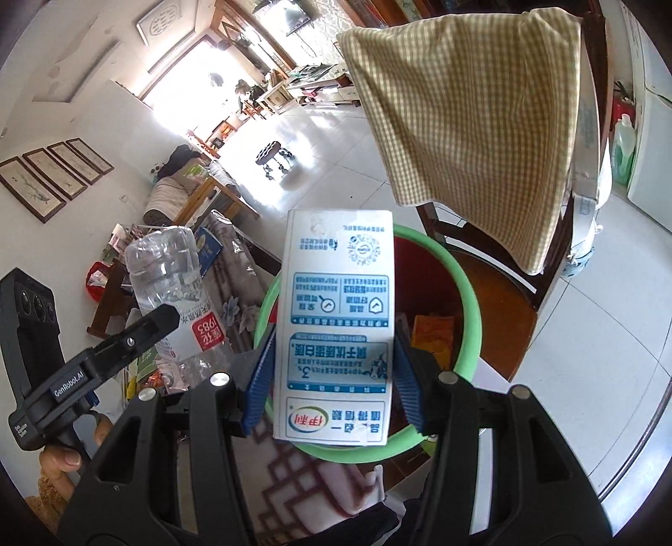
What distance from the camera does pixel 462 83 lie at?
249mm

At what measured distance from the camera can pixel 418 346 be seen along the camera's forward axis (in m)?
0.32

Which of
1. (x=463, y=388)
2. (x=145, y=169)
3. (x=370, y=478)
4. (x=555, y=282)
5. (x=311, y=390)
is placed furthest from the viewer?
(x=145, y=169)

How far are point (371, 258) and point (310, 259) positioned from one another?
0.03 meters

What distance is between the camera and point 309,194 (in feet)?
6.39

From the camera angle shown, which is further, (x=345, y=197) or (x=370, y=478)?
(x=345, y=197)

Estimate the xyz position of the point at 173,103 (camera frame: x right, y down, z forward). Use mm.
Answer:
(-3043, -3023, 3490)

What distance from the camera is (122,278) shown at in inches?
39.17

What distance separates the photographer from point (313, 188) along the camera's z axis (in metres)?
1.95

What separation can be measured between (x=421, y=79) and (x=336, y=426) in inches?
15.94

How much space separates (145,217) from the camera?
70.37 inches

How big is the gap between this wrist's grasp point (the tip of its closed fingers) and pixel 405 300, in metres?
0.24

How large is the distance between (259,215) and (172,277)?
2.23 metres

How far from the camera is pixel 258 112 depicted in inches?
160.12

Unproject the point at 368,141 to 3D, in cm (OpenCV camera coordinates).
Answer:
(27.3, -96.0, 187.0)

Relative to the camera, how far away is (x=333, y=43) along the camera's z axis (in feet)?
6.76

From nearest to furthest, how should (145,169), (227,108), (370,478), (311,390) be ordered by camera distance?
(311,390), (370,478), (145,169), (227,108)

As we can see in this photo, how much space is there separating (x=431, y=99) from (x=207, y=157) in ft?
12.17

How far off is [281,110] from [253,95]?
0.72m

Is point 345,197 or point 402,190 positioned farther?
point 345,197

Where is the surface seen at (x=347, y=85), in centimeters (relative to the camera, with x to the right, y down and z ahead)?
(13.7, -179.7, 215.3)

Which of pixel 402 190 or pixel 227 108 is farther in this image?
pixel 227 108

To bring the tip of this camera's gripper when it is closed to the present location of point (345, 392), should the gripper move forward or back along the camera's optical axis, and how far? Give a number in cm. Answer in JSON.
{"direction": "back", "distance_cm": 2.9}

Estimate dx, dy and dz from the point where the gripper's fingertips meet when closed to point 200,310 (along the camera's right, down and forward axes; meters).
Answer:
(-0.090, -0.005, 0.025)

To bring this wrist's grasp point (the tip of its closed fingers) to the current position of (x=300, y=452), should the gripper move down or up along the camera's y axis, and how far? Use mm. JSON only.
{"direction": "down", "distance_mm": 180}

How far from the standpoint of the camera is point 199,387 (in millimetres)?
69

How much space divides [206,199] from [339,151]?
1325 mm
